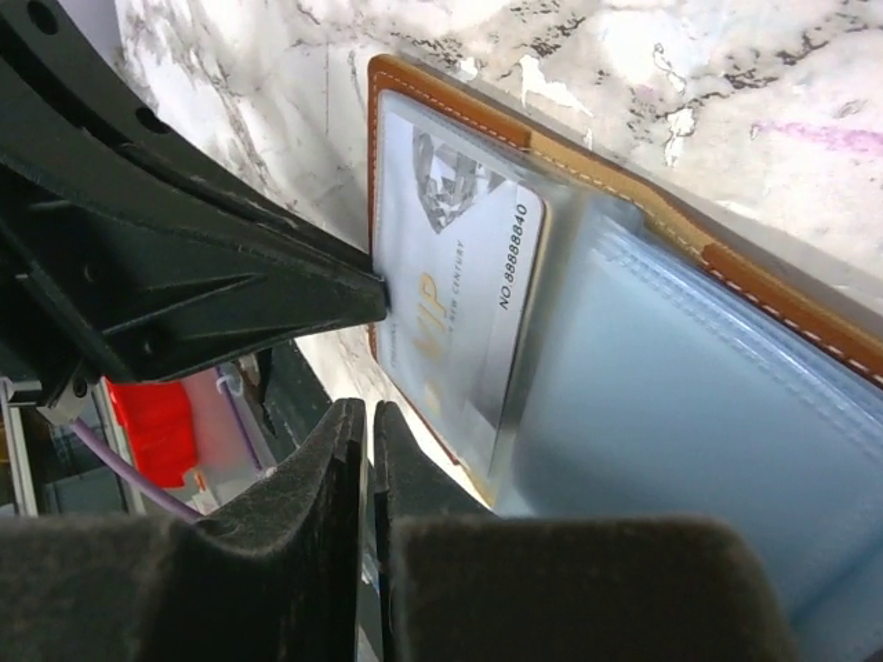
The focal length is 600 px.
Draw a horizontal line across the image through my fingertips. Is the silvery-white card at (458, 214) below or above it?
above
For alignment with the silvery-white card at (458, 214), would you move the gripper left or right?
right
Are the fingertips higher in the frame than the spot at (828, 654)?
yes
